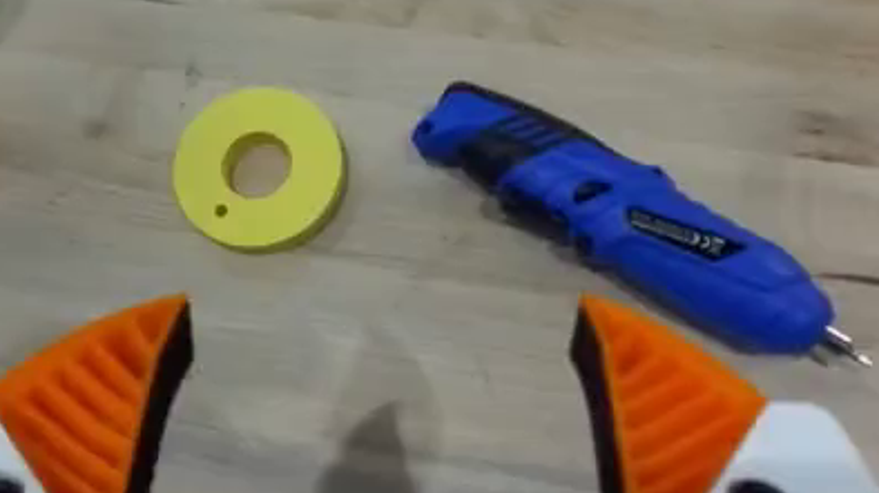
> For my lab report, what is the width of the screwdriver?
4.9 cm.
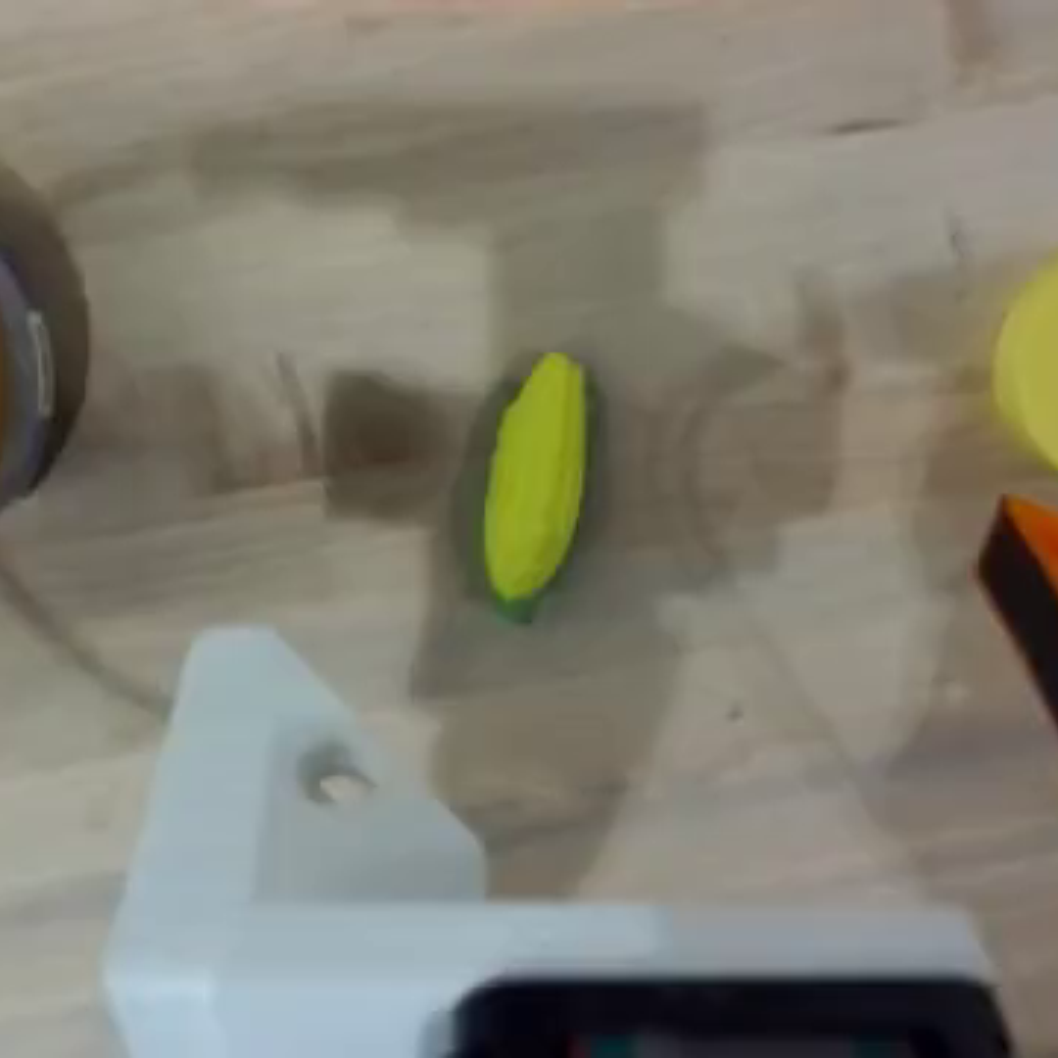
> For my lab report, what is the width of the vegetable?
3.5 cm.
